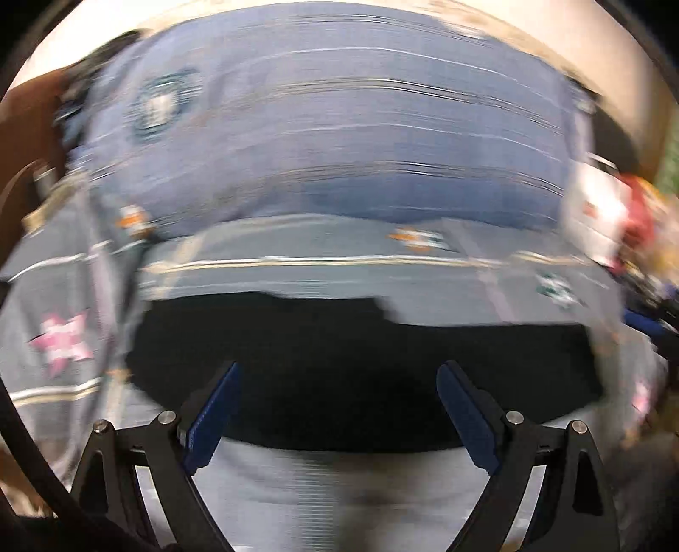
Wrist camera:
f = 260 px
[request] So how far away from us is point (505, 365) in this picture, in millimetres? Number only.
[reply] 212
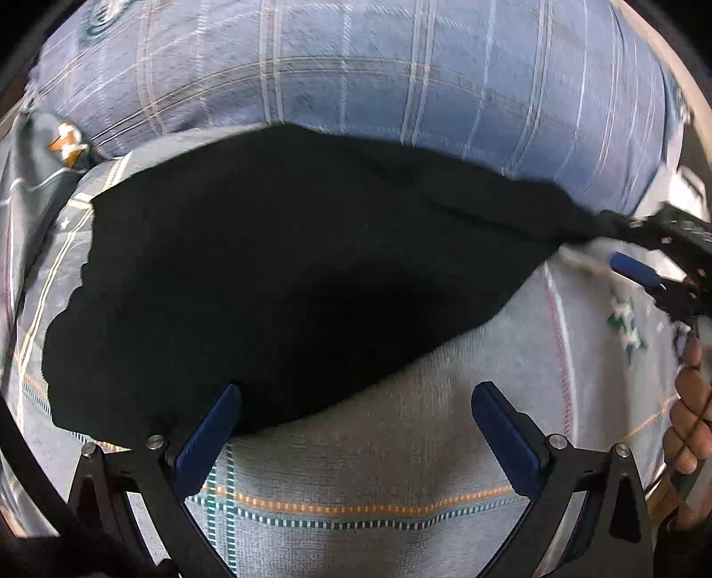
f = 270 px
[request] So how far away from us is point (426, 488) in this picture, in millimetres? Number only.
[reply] 109
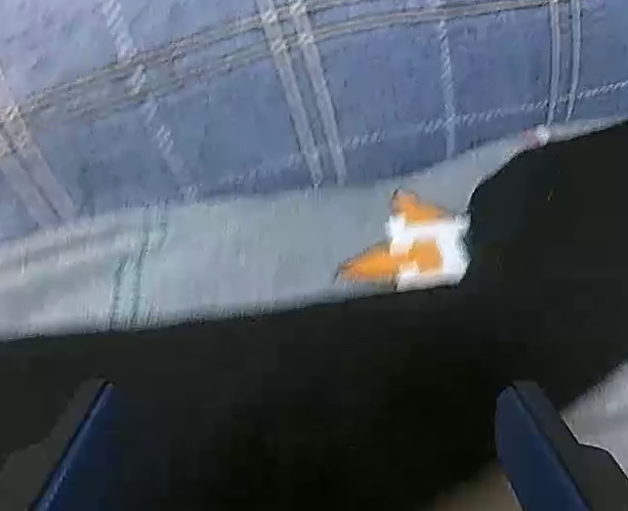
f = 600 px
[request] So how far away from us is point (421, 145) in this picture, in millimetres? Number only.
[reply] 327
